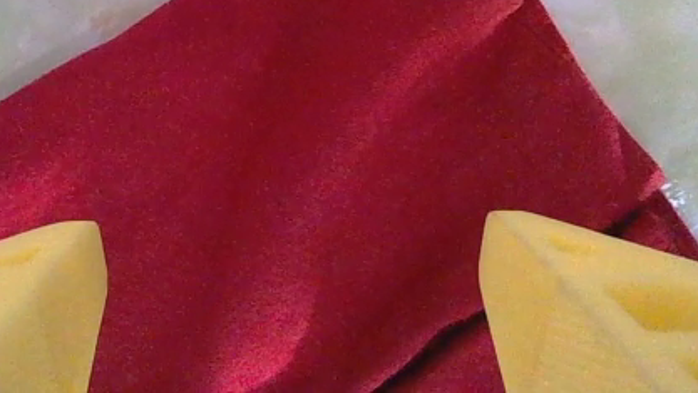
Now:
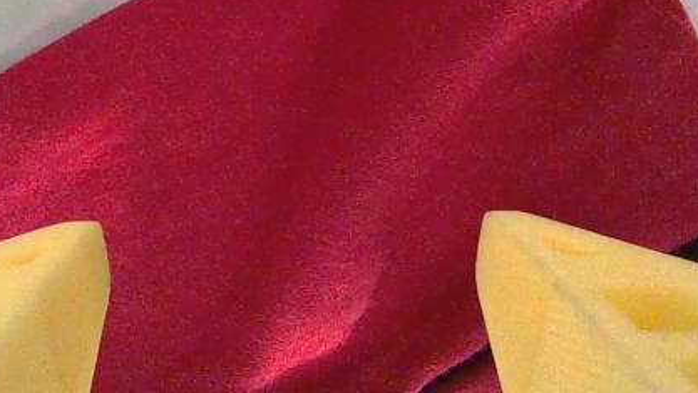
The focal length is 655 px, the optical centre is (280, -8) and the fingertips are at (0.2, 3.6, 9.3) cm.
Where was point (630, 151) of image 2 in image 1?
[527, 170]
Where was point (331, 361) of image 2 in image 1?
[277, 385]
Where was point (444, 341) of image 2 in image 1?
[380, 357]
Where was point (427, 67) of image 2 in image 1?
[350, 104]
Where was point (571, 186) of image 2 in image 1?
[481, 204]
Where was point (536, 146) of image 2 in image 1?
[448, 169]
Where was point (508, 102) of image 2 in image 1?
[421, 131]
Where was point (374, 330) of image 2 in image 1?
[313, 352]
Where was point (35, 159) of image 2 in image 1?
out of view
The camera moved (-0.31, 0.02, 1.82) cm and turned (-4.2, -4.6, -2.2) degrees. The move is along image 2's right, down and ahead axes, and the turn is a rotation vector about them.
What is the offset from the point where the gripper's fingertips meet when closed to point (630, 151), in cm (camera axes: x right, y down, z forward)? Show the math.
Match in image 1: (527, 170)
Lens distortion: small
Corrected for the turn = (527, 170) rotated by (4.2, 4.6, 2.2) degrees = (578, 135)
Disparity in x = 578 − 630 = -52 px
Pixels from centre = 578 − 280 = 298 px
Depth = (focal length × move right − pixels from centre × move ahead) / disparity = (655 × (-0.31) − 298 × 1.82) / (-52) = (-203.05 − 542.36) / (-52) = -745.41 / (-52) = 14.3 cm
Right of the camera = (x − centre x) × depth / focal length = (630 − 280) × 14.3 / 655 = 7.6 cm
Down from the camera = (y − centre y) × depth / focal length = (151 − (-8)) × 14.3 / 655 = 3.5 cm
From the fingertips = (right, down, depth) − fingertips = (7.6, 3.5, 14.3) − (0.2, 3.6, 9.3) = (7.4, -0.1, 5.0) cm
Between the fingers? no
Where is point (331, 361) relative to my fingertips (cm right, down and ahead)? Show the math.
Match in image 1: (277, 385)
Lens distortion: small
Corrected for the turn = (277, 385) rotated by (4.2, 4.6, 2.2) degrees = (315, 324)
Disparity in y = 324 − 361 = -37 px
Pixels from centre = 324 − (-8) = 332 px
Depth = (focal length × move down − pixels from centre × move ahead) / disparity = (655 × 0.02 − 332 × 1.82) / (-37) = (13.1 − 604.24) / (-37) = -591.14 / (-37) = 16.0 cm
Right of the camera = (x − centre x) × depth / focal length = (331 − 280) × 16.0 / 655 = 1.2 cm
Down from the camera = (y − centre y) × depth / focal length = (361 − (-8)) × 16.0 / 655 = 9.0 cm
From the fingertips = (right, down, depth) − fingertips = (1.2, 9.0, 16.0) − (0.2, 3.6, 9.3) = (1.0, 5.4, 6.7) cm
Between the fingers? no
